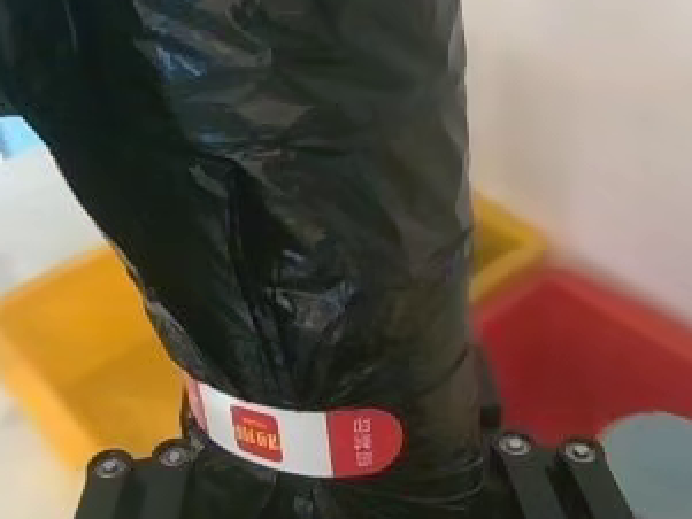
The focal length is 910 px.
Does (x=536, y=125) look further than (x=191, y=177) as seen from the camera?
Yes

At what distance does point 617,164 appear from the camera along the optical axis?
0.40 meters

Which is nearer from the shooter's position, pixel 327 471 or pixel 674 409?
pixel 327 471

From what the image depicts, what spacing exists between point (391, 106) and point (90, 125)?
3.5 cm

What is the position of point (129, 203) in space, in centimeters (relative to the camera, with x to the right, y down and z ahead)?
(-2.6, -0.7, 10.8)

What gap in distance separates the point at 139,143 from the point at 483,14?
0.34m

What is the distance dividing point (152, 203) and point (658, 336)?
1.076 ft

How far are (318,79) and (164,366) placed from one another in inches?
16.91

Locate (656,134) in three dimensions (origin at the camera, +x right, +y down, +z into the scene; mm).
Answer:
(127, -52, 373)

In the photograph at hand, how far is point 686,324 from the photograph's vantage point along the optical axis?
0.41m

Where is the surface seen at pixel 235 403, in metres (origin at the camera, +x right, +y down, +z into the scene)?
(-0.015, 0.019, 0.121)

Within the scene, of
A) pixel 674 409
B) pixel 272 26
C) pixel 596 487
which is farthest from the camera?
pixel 674 409

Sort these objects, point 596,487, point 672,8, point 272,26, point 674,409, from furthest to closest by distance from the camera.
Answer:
point 674,409
point 672,8
point 596,487
point 272,26

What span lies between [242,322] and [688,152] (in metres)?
0.30

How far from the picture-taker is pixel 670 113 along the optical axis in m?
0.36

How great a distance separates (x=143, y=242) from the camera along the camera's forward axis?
0.11 meters

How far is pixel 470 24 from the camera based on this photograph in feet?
1.42

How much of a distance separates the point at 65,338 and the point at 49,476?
7.4 centimetres

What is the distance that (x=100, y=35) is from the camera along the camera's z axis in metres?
0.10

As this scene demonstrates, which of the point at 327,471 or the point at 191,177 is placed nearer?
the point at 191,177

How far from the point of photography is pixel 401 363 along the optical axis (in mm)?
118

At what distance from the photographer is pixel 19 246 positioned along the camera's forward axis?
23.92 inches

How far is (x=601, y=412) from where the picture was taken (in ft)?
1.42
